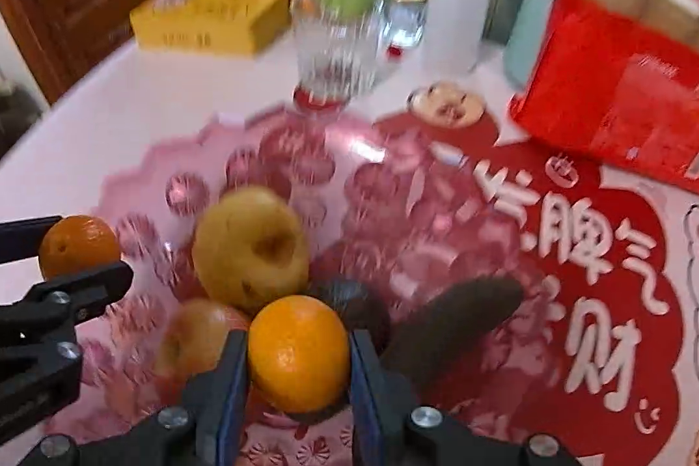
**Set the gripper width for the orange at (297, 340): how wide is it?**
about 2.9 centimeters

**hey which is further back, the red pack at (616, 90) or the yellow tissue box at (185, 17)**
the yellow tissue box

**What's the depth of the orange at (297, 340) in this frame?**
about 10.6 centimeters

